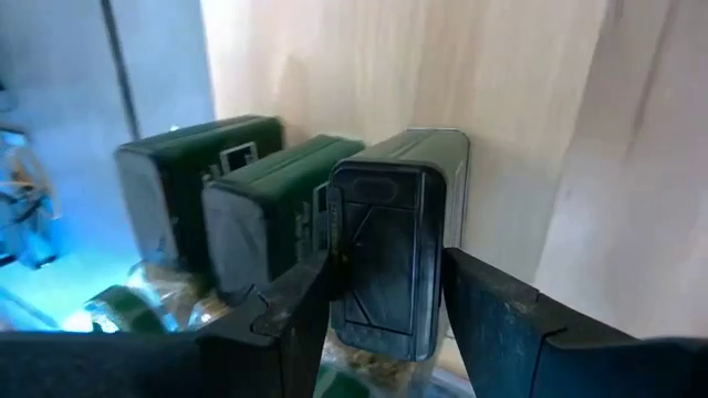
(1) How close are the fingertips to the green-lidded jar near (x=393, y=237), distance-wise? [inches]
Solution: about 0.7 inches
